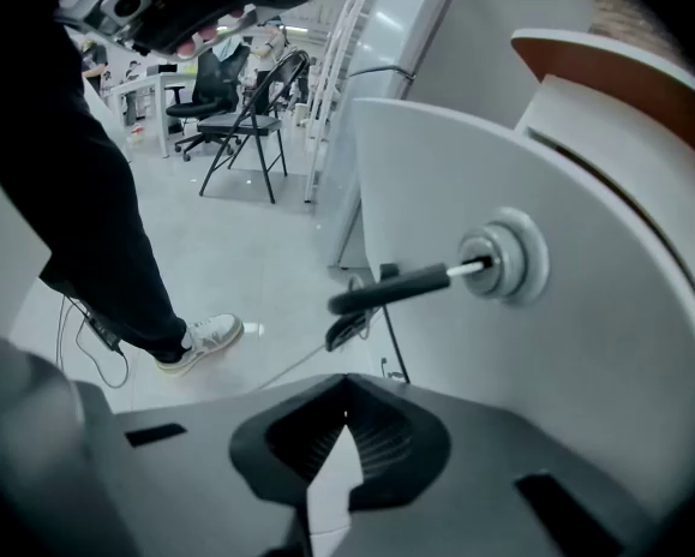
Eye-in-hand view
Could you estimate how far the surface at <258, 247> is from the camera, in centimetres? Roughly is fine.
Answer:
74 cm.
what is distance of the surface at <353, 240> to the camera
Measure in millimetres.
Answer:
650 mm.
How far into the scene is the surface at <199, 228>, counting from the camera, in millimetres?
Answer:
718 mm.
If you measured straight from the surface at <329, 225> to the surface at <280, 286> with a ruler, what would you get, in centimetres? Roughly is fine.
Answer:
30 cm.
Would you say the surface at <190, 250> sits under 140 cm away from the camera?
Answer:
Yep.
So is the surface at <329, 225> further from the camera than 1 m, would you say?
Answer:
Nope.
